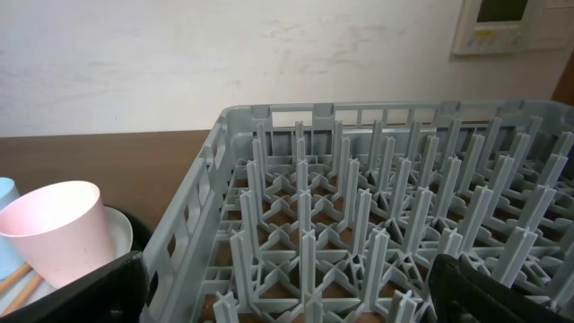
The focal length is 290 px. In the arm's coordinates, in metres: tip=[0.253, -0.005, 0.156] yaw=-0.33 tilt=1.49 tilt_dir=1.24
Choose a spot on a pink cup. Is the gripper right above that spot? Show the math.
Pink cup: pixel (55, 229)
Going straight down, the gripper lands: below the picture
Gap right in the picture ≈ -0.188 m
Gap up in the picture ≈ 0.109 m
Picture right, in the arm's axes = (cos(yaw), sin(yaw)) = (cos(-0.33), sin(-0.33)) = (0.946, -0.324)
Picture up, in the arm's axes = (-sin(yaw), cos(yaw)) = (0.324, 0.946)
Move = gap right × picture right + gap up × picture up = -0.188 × (0.946, -0.324) + 0.109 × (0.324, 0.946) = (-0.143, 0.164) m
Target = tip + move = (0.253, -0.005) + (-0.143, 0.164) = (0.110, 0.159) m
Distance to move = √((-0.143)² + 0.164²) = 0.218 m
Lined up (within 0.02 m)? 0.218 ≥ 0.02, so no
